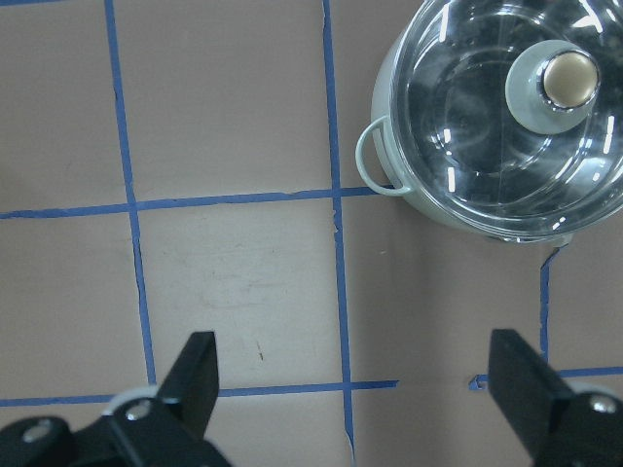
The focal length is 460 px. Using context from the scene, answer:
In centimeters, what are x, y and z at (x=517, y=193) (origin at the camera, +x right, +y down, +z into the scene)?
(20.3, -4.0, 46.8)

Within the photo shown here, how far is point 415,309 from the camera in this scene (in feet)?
1.782

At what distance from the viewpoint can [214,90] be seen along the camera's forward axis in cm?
51.3

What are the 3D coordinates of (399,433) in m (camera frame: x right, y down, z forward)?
(0.099, 0.250, 0.564)

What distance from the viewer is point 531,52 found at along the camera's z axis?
338 mm

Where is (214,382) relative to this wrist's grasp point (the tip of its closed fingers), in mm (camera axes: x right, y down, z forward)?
(-44, 8, -17)

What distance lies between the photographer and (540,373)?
0.376 feet

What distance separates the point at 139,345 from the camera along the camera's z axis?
55.4 cm

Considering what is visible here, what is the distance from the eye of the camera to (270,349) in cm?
55.2

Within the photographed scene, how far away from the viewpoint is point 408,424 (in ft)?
1.845

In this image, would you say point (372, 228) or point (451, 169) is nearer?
point (451, 169)

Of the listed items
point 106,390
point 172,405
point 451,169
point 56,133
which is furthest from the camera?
point 106,390

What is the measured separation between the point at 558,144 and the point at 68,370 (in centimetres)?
61.3

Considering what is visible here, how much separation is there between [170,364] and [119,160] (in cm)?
25.2

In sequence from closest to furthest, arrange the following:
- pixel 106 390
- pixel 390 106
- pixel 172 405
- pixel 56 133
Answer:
pixel 172 405 → pixel 390 106 → pixel 56 133 → pixel 106 390

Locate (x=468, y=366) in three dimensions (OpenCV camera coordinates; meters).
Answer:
(0.181, 0.163, 0.552)

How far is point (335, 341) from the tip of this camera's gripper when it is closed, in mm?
401

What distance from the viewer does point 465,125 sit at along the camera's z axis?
1.558 feet

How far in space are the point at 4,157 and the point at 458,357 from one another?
1.921 feet

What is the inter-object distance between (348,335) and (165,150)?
30.5cm

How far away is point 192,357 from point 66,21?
20.74 inches

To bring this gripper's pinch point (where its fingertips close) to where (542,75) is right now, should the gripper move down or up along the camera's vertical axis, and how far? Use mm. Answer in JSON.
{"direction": "up", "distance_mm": 150}

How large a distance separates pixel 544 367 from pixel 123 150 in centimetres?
51.1

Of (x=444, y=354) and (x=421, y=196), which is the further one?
(x=444, y=354)

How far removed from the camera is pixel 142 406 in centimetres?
10.1

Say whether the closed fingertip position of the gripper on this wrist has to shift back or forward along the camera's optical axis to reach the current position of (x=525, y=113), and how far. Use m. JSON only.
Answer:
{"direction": "forward", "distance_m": 0.184}

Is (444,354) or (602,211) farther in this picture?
(444,354)
